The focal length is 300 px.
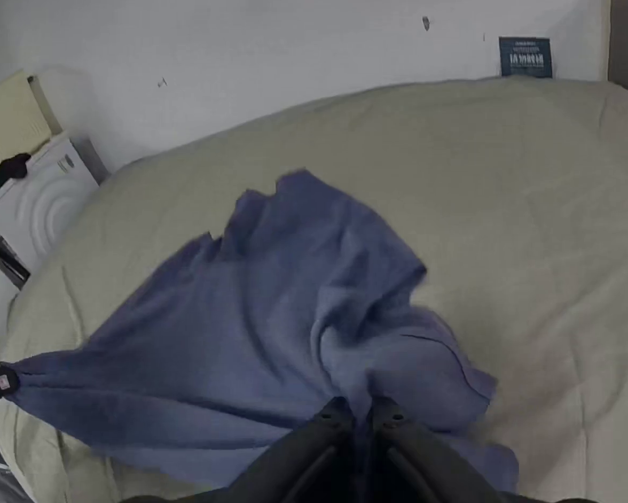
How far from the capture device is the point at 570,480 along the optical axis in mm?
111

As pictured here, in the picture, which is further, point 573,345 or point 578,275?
point 578,275

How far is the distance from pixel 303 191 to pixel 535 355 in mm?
334

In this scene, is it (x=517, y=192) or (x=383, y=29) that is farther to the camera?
(x=383, y=29)

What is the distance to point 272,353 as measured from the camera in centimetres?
25.1

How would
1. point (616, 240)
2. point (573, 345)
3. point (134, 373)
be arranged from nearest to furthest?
point (573, 345) < point (616, 240) < point (134, 373)

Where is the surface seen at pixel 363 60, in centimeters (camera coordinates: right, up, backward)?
(13.3, 60.0, -82.7)

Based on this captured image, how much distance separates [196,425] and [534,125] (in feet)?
2.096

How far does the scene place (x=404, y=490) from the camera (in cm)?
5.8

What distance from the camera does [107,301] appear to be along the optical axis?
45.1cm

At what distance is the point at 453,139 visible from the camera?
17.49 inches

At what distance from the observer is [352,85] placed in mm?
890

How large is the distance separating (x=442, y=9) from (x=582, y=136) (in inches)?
24.09

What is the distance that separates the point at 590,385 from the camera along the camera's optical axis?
0.146 meters

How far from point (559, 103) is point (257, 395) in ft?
2.423

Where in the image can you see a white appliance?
(40, 201)

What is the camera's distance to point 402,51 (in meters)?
0.777

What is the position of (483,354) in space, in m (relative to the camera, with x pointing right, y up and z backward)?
(0.131, -0.081, -0.204)
